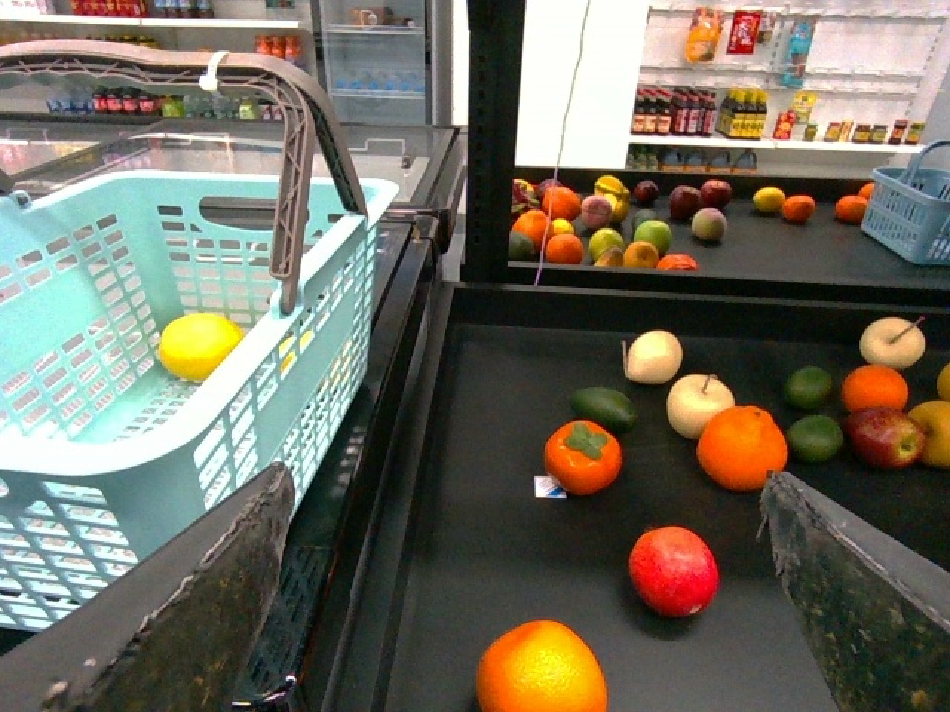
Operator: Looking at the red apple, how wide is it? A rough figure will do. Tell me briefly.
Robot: The breadth of the red apple is about 3 inches.
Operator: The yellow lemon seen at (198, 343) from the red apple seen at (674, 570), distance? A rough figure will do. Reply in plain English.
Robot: Straight-line distance, the yellow lemon to the red apple: 19 inches.
